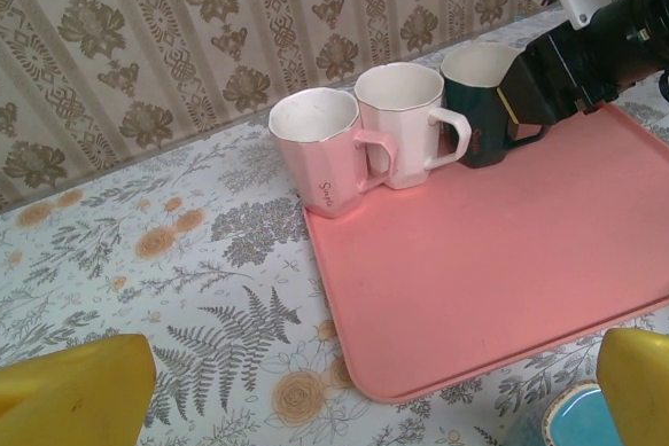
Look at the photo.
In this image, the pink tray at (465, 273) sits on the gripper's right.
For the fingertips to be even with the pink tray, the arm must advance 25.2 cm.
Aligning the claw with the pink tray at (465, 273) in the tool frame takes 8.5 cm right and 16.6 cm down.
